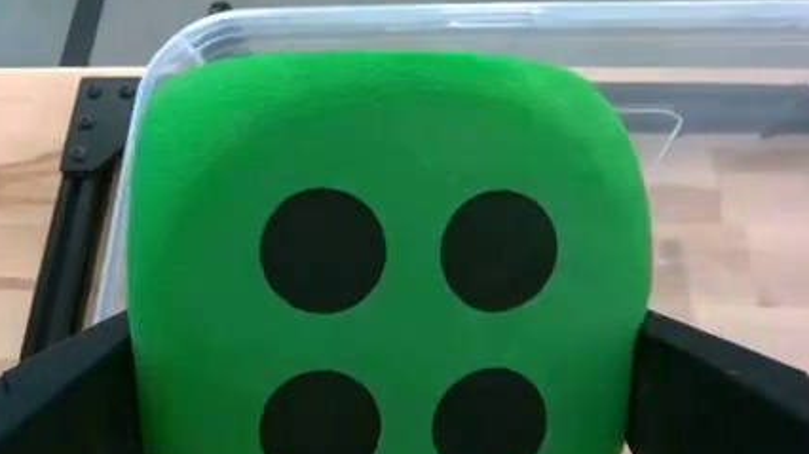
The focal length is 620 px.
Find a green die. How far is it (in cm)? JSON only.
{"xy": [382, 295], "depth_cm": 8.4}
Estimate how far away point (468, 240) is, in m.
0.084
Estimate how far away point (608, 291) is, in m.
0.086
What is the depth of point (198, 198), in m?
0.081
